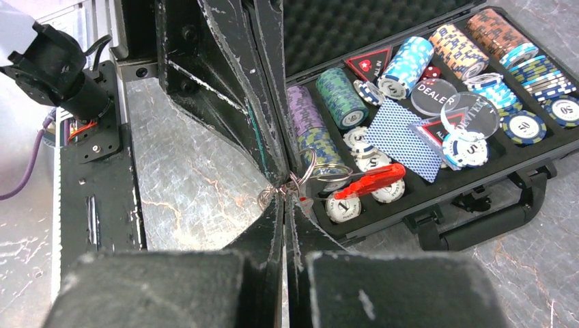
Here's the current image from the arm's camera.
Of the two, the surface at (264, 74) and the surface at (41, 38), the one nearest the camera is the surface at (264, 74).
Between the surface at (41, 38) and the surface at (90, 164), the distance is 18 centimetres.
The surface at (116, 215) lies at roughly 41 centimetres from the camera.
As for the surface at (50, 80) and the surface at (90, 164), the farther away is the surface at (90, 164).
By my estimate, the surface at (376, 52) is 37 centimetres from the camera.
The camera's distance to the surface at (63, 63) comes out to 39 centimetres.
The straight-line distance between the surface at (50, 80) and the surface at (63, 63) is 3 centimetres.
